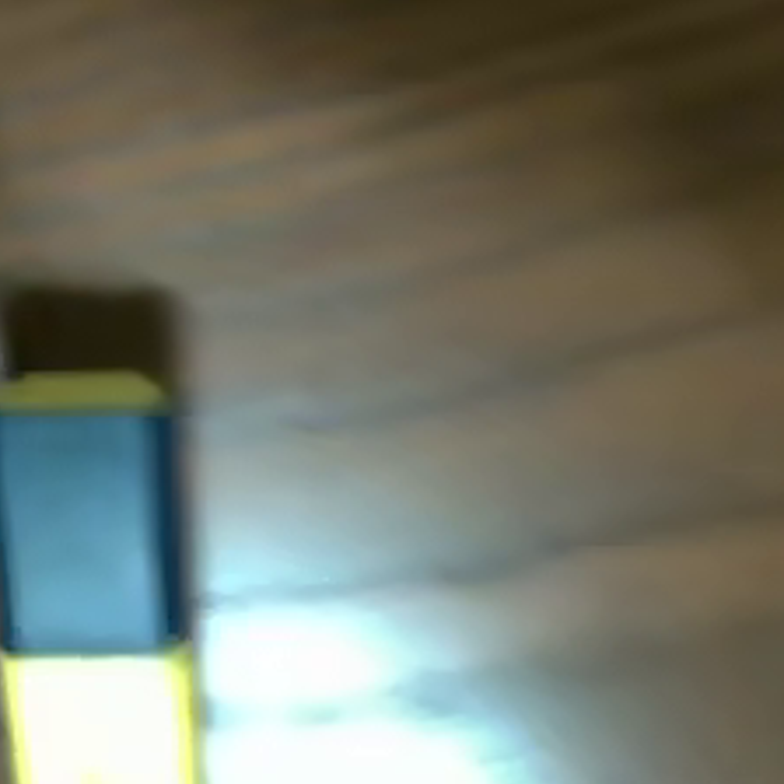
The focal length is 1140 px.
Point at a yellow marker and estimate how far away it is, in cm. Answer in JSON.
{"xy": [75, 428], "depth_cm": 13.4}
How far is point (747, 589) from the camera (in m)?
0.160
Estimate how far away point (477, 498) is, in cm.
15.5
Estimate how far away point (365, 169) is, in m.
0.140
